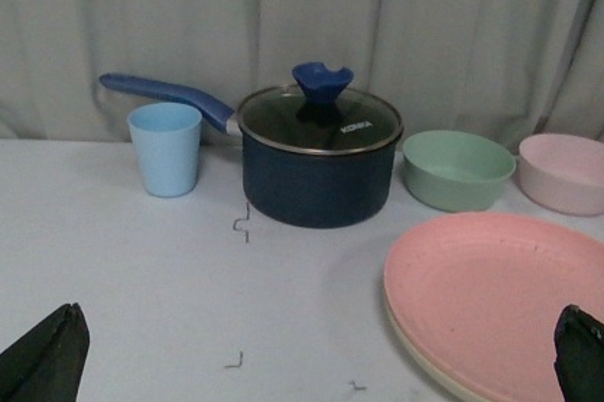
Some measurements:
Depth-wise, along the approach, the pink plate seen at <539, 302> lies in front of the fingers by 284 mm.
Taken left-right from the claw, the pink plate seen at <539, 302> is located 224 mm to the right.
